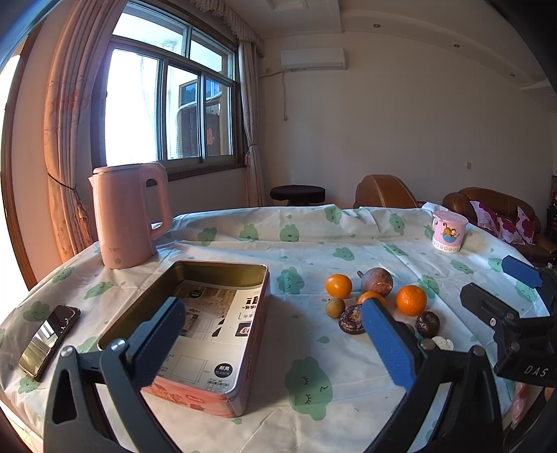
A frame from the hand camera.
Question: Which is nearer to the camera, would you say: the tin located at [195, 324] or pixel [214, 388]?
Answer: pixel [214, 388]

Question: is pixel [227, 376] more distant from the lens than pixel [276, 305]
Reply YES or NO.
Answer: NO

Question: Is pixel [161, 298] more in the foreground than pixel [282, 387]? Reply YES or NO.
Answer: NO

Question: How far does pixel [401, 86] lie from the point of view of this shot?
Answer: 172.4 cm

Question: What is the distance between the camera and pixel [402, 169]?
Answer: 213.4 cm

